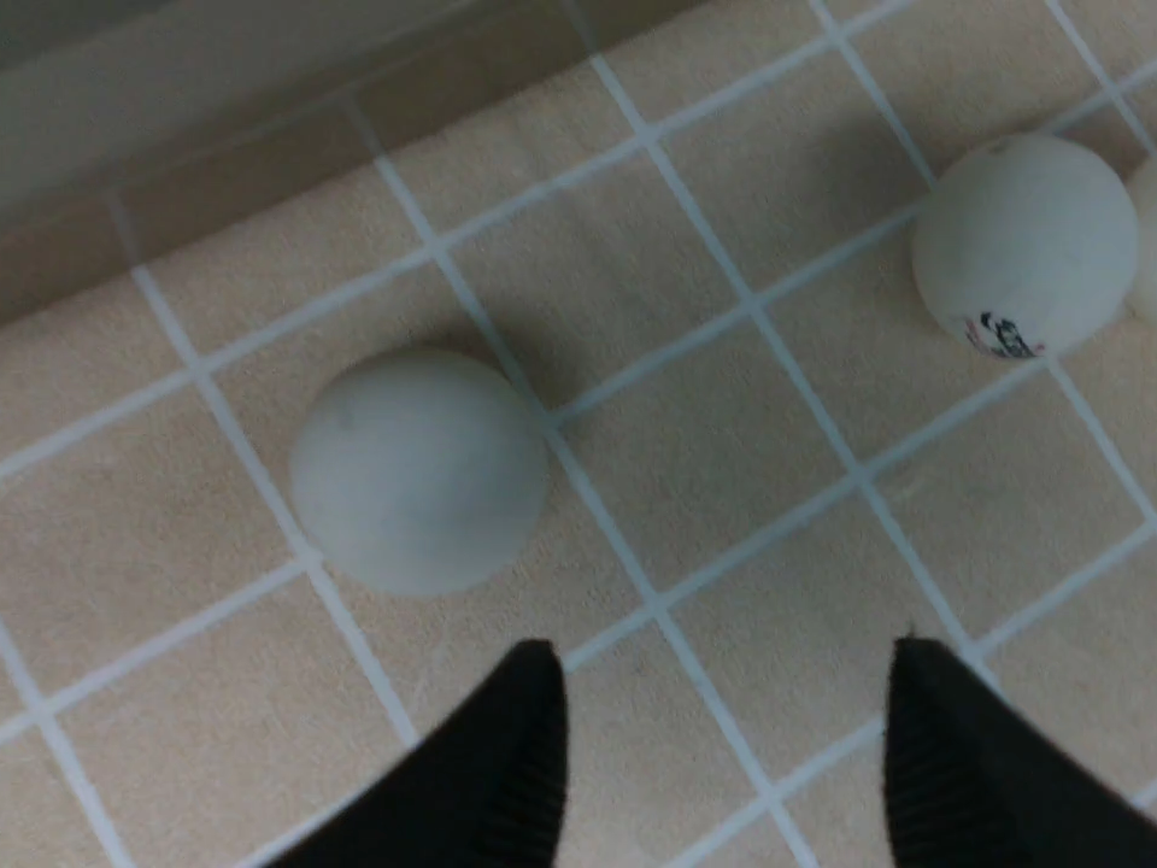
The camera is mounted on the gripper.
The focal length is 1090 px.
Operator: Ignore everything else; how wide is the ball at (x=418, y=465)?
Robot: 1.5 inches
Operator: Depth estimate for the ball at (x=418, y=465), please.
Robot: 6.1 inches
